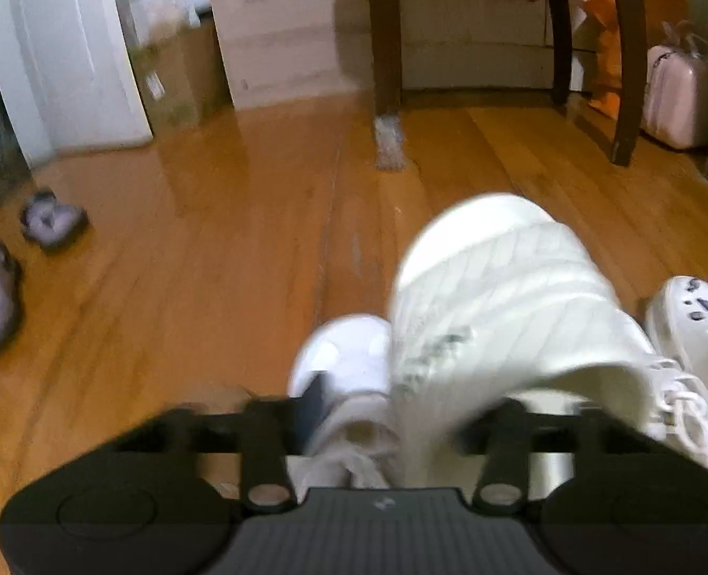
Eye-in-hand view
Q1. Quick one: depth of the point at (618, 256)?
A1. 39.9 centimetres.

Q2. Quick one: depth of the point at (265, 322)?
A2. 38.7 centimetres.

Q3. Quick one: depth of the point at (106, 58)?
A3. 75.6 centimetres.

